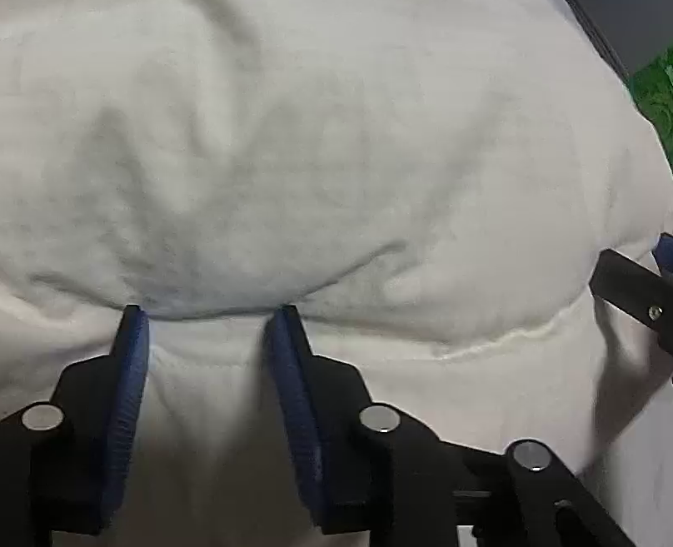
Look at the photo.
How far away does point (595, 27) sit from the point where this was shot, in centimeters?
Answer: 144.7
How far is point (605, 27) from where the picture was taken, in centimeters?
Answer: 142.0
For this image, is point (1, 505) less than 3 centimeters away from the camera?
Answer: no
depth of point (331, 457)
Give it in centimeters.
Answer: 8.3
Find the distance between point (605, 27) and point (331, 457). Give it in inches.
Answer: 71.6
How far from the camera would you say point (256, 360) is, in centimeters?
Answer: 12.4
